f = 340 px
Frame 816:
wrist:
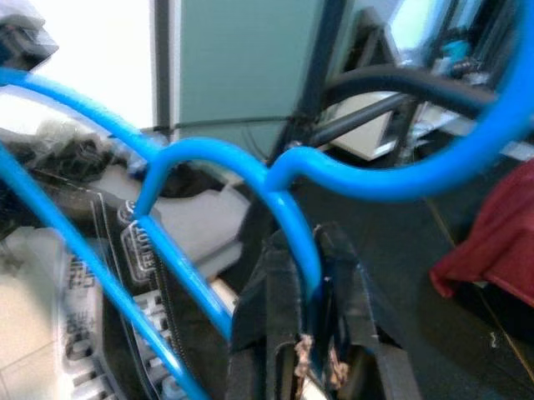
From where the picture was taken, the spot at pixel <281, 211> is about 77 mm away.
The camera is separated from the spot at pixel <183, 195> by 893 mm.
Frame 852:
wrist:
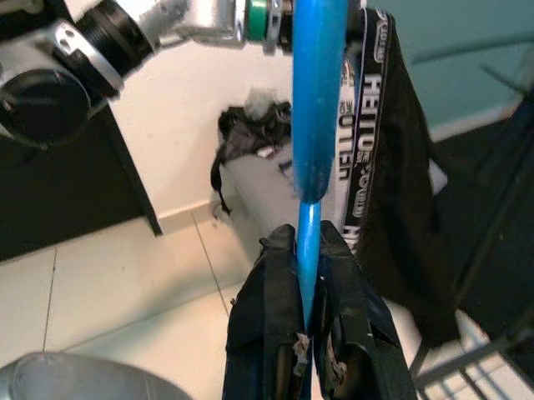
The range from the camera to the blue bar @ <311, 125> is 72 mm.
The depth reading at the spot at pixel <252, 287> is 75 mm.
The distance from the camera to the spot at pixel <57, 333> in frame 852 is 978 mm.
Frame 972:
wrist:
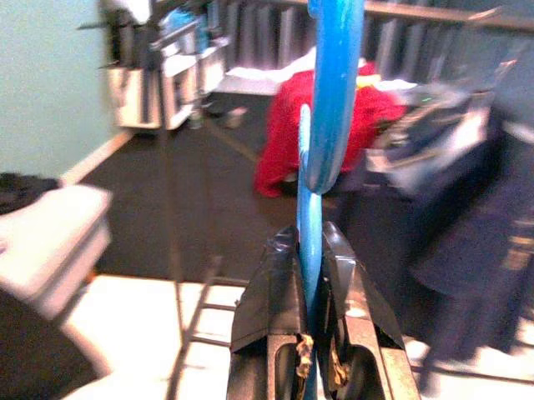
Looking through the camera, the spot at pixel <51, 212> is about 862 mm away.
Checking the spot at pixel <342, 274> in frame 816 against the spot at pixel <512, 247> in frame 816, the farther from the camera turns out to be the spot at pixel <512, 247> in frame 816.
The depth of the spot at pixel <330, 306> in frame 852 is 69 mm.
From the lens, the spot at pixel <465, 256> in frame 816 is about 1132 mm away.
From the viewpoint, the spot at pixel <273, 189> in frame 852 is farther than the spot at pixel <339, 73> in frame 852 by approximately 829 mm.
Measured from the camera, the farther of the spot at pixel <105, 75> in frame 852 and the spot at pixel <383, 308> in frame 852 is the spot at pixel <105, 75> in frame 852.
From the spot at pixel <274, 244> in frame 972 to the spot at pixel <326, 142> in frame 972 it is 31 mm.
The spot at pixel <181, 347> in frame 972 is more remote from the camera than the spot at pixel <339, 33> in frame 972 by 819 mm.
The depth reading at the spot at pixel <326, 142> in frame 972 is 67 mm.
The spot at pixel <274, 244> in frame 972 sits 86 mm from the camera.
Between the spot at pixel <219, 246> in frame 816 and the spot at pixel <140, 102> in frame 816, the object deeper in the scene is the spot at pixel <140, 102> in frame 816.
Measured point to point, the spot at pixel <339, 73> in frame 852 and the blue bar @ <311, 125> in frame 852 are 12 mm apart.
